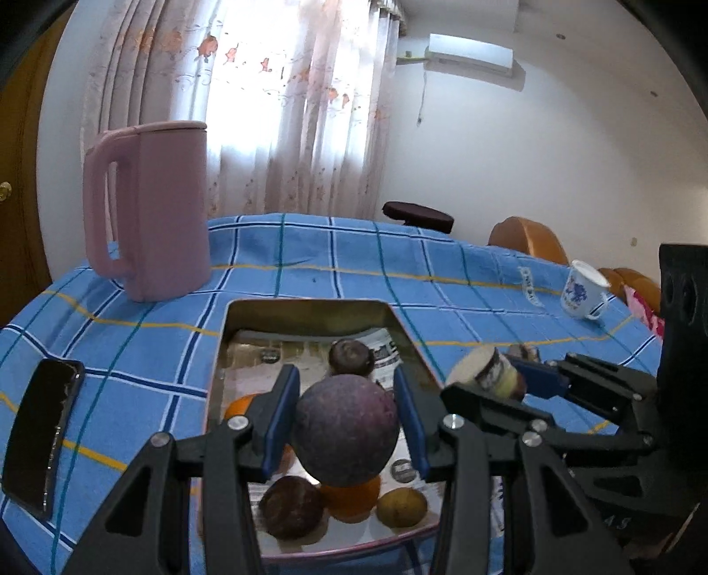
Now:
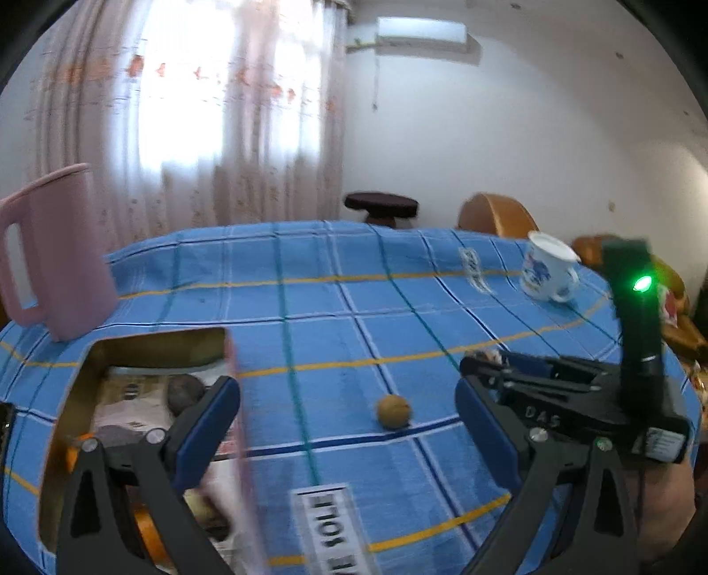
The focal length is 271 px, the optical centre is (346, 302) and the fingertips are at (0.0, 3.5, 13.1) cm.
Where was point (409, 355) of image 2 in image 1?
[500, 342]
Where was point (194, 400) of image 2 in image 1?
[364, 362]
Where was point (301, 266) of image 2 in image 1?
[400, 263]
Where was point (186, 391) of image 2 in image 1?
[356, 353]
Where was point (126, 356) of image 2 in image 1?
[262, 319]
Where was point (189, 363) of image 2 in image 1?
[329, 333]
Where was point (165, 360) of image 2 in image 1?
[302, 327]
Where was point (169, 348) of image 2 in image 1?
[308, 316]
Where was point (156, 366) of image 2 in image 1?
[291, 332]
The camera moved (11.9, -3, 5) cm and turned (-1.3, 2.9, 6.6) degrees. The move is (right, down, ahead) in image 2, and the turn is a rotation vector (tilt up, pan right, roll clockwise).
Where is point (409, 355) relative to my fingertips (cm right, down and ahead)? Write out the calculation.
In image 1: (500, 342)
Lens distortion: too large to triangulate
Depth by eye ≈ 25.6 cm
Right of the camera ≈ 6.2 cm
Down from the camera ≈ 5.1 cm
From the fingertips = (right, down, depth) - fingertips = (6.2, 5.1, 25.6) - (0.0, 3.5, 13.1) = (6.2, 1.6, 12.5) cm
If I closed now, would that point be between the fingertips? no
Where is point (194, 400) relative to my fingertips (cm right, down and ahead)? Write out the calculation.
In image 1: (364, 362)
Lens distortion: too large to triangulate
Depth by eye ≈ 16.5 cm
Right of the camera ≈ -11.0 cm
Down from the camera ≈ 7.1 cm
From the fingertips = (right, down, depth) - fingertips = (-11.0, 7.1, 16.5) - (0.0, 3.5, 13.1) = (-11.0, 3.6, 3.4) cm
If I closed now, would that point be between the fingertips? no
